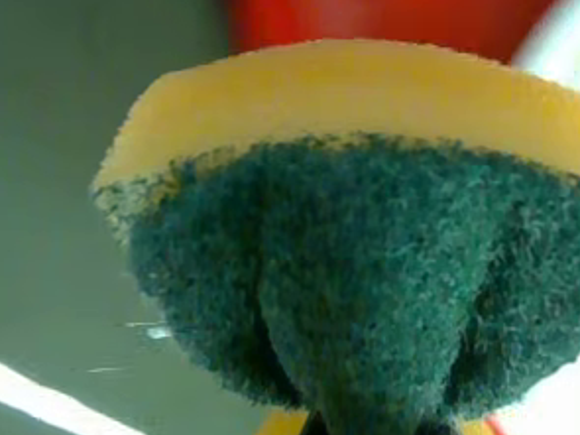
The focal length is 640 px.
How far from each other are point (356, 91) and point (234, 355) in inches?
1.32

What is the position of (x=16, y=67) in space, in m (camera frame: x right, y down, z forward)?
(-0.064, -0.036, 0.160)

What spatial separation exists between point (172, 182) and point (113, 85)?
0.10 meters

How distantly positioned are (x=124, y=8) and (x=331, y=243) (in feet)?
0.36

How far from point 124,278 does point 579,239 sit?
140 millimetres

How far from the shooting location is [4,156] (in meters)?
0.17

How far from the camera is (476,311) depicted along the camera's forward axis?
69 mm

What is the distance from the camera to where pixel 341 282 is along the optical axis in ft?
0.20

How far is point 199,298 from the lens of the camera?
0.232 ft

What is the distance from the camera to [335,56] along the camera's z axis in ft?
0.21

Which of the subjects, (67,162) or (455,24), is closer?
(455,24)

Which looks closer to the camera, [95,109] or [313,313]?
[313,313]

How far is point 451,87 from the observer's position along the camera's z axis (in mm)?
61

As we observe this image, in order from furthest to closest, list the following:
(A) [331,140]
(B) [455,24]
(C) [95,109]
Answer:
1. (C) [95,109]
2. (B) [455,24]
3. (A) [331,140]

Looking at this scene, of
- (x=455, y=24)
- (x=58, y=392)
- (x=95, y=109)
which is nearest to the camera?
(x=455, y=24)

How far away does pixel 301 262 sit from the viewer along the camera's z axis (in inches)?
2.50

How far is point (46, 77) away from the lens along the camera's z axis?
0.526 ft

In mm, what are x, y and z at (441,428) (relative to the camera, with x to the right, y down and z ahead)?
(18, 24, 74)

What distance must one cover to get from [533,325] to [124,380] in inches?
5.90

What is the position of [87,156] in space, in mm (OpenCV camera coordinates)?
(-49, -15, 167)

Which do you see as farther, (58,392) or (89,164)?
(58,392)

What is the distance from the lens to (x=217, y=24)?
14.9 centimetres
